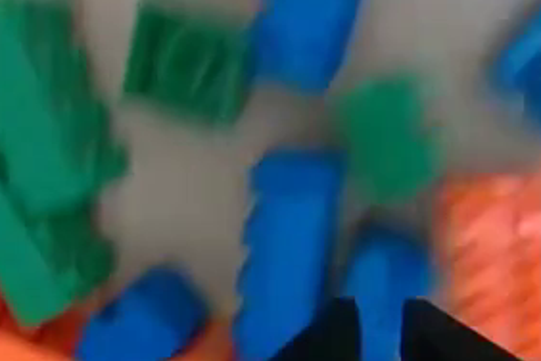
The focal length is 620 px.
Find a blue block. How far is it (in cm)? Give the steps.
Position in the image: (296, 175)
Opposite edges: (248, 255), (328, 265)
Apparent span = √((328 − 248)² + (265 − 255)²) = 81 px
True span ≈ 2.3 cm
Depth = focal length × true span / apparent span = 620 × 2.3 / 81 = 17.6 cm
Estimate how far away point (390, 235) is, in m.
0.19
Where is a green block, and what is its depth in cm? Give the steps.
Position in the image: (190, 56)
Opposite edges: (131, 48), (250, 78)
Apparent span = √((250 − 131)² + (78 − 48)²) = 123 px
True span ≈ 3.4 cm
Depth = focal length × true span / apparent span = 620 × 3.4 / 123 = 17.1 cm
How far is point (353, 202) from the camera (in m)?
0.19
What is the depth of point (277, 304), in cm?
18.0
